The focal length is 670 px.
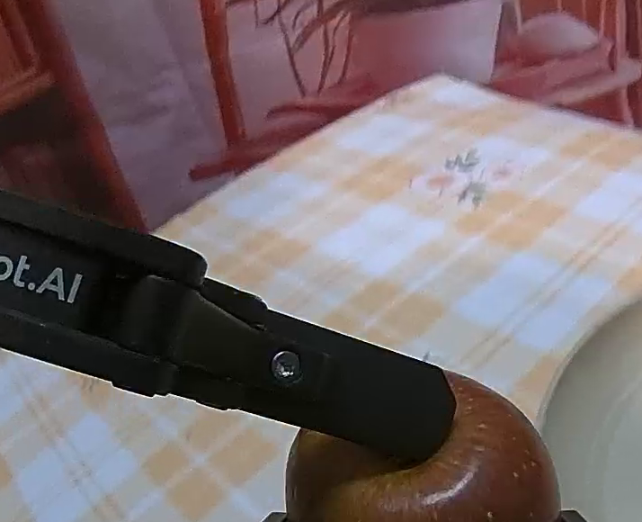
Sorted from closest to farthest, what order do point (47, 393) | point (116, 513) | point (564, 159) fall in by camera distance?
point (116, 513) < point (47, 393) < point (564, 159)

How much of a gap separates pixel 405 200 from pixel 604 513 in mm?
251

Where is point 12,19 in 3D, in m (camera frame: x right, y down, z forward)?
(-0.290, -0.230, 0.549)

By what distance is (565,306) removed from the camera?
0.29 meters

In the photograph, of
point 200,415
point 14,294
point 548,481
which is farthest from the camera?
point 200,415

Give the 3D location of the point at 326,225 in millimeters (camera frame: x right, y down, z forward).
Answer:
(3, -22, 411)

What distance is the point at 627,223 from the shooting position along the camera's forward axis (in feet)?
1.10

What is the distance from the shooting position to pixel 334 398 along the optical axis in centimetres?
10.9

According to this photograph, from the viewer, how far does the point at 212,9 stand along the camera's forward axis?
578 millimetres

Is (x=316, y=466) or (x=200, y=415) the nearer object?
(x=316, y=466)

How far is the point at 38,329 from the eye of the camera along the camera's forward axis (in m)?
0.08

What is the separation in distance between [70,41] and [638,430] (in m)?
0.56

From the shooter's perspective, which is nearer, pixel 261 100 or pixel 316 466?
pixel 316 466

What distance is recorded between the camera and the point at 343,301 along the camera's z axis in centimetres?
34.0

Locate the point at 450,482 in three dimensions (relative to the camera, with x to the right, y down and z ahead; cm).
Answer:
(2.2, 3.8, 11.1)

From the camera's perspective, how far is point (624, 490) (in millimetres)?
201

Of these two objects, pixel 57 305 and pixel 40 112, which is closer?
pixel 57 305

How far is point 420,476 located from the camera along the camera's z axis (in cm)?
11.2

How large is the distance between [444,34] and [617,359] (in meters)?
0.44

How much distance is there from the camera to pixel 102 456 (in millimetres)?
297

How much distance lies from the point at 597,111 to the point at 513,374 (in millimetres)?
482

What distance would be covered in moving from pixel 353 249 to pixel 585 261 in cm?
12.9

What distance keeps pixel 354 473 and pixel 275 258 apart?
0.28 meters
